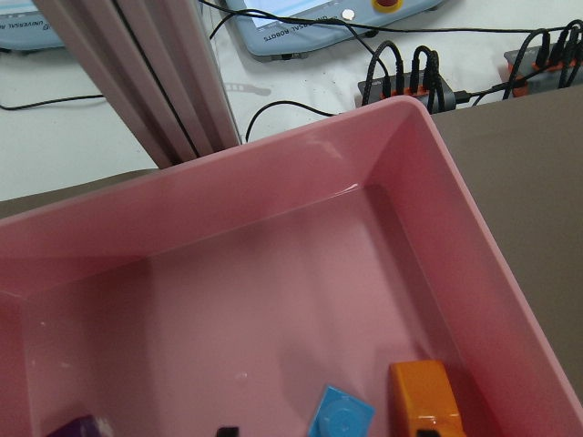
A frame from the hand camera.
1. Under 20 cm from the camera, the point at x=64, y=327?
No.
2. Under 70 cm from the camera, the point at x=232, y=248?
Yes.
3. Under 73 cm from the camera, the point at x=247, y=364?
Yes.
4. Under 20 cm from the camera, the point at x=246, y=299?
No.
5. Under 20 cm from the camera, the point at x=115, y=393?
No.
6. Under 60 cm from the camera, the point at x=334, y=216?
Yes.
